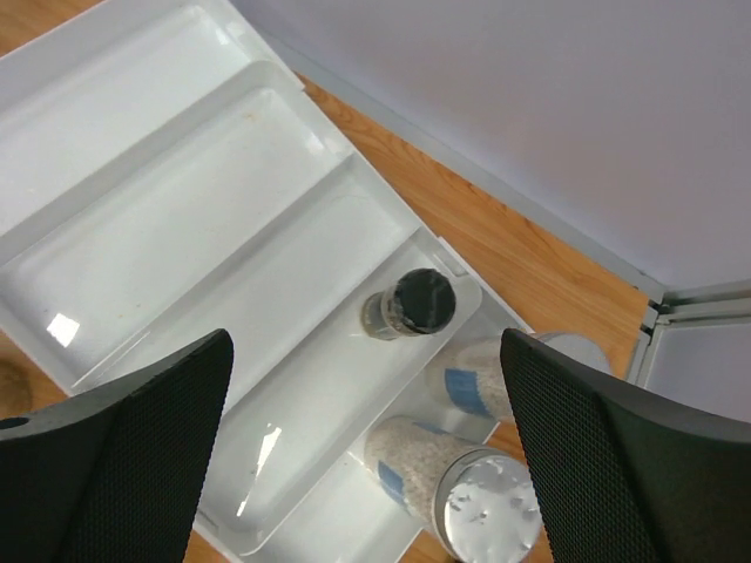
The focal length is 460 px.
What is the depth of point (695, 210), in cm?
37.2
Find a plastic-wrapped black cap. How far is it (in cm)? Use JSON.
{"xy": [424, 296], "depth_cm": 28.0}
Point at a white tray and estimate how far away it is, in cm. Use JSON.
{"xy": [183, 198], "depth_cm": 35.4}
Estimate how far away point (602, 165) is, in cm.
37.4
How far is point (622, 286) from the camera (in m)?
0.459
